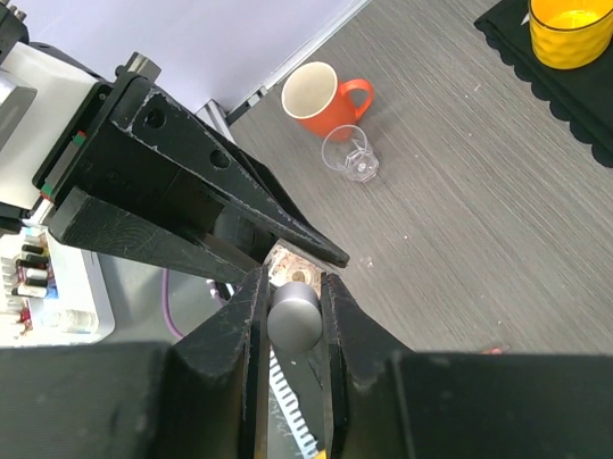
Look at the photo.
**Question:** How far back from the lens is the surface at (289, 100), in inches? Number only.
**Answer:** 24

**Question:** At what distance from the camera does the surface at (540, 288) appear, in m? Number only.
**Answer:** 0.49

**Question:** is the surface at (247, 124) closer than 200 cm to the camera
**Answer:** yes

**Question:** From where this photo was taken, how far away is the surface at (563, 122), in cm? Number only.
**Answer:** 52

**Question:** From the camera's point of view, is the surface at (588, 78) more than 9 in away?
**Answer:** yes

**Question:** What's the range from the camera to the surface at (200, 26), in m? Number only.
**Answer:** 0.68

